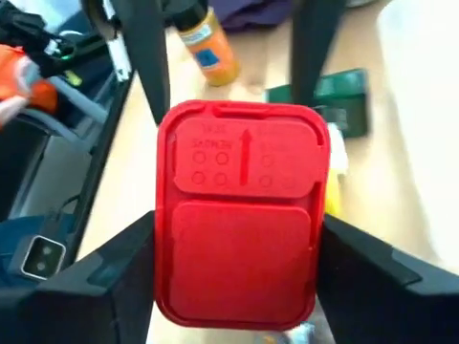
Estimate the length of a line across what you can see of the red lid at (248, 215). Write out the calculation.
Physical size ≈ 4.7 cm
Opposite edges: (155, 211), (322, 219)
Size in the image = √((322 − 155)² + (219 − 211)²) = 167 px
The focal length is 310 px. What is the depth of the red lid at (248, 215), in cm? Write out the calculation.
Distance = focal length × physical size ÷ size in the image = 310 × 4.7 ÷ 167 = 8.7 cm
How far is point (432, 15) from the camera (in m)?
0.33
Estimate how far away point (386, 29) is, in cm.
27.6
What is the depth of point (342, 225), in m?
0.09
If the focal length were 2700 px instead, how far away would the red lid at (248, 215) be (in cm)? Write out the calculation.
Distance = focal length × physical size ÷ size in the image = 2700 × 4.7 ÷ 167 = 76.0 cm
